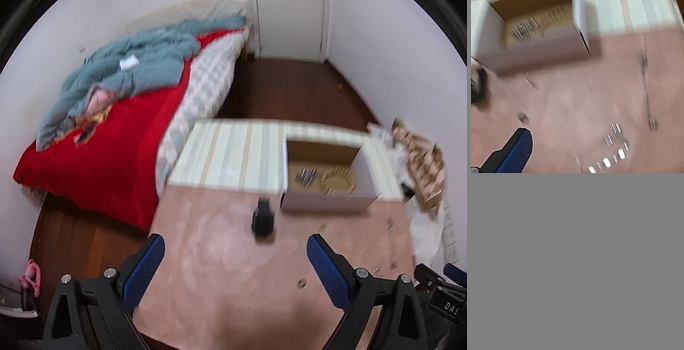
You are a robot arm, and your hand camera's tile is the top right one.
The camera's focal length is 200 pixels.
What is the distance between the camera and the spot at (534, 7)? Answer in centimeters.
35.7 cm
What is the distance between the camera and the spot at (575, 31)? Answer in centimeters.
25.1 cm
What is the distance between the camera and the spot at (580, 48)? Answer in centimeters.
29.3 cm
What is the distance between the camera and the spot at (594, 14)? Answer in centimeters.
33.3 cm
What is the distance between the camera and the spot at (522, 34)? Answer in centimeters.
35.7 cm
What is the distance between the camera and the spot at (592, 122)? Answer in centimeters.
27.4 cm
